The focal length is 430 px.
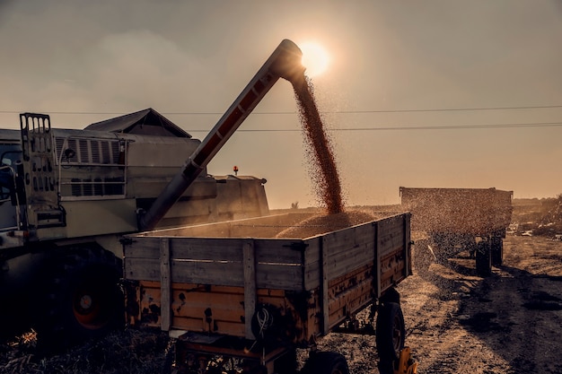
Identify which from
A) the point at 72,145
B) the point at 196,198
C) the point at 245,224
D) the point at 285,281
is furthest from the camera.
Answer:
the point at 196,198

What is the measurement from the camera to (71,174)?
26.4 ft

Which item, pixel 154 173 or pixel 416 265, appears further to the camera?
pixel 416 265

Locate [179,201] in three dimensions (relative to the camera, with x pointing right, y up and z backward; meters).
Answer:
(-2.25, -0.32, -9.59)

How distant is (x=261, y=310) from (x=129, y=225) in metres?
5.51

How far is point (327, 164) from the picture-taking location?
8242mm

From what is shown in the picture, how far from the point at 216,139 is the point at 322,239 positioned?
4.30 metres

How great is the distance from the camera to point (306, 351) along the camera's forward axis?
24.2ft

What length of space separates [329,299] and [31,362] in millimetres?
5175

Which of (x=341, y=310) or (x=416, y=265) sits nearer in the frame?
(x=341, y=310)

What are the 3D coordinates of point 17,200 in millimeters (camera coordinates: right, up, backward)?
(-4157, -212, -6855)

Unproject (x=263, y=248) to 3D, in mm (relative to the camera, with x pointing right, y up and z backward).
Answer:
(-160, -568, -3982)

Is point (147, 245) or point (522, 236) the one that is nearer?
point (147, 245)

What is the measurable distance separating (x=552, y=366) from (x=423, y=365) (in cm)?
199

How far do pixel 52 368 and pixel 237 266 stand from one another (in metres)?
4.32

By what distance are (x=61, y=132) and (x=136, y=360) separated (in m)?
4.46

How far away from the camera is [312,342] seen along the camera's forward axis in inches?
152

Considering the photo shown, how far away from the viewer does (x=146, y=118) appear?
33.2 feet

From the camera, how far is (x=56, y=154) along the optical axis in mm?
7520

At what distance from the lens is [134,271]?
4.72 metres

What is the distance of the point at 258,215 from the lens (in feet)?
38.5

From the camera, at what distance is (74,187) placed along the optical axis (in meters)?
8.07

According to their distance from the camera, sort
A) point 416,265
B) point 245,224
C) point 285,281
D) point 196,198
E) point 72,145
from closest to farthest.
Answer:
point 285,281 → point 245,224 → point 72,145 → point 196,198 → point 416,265
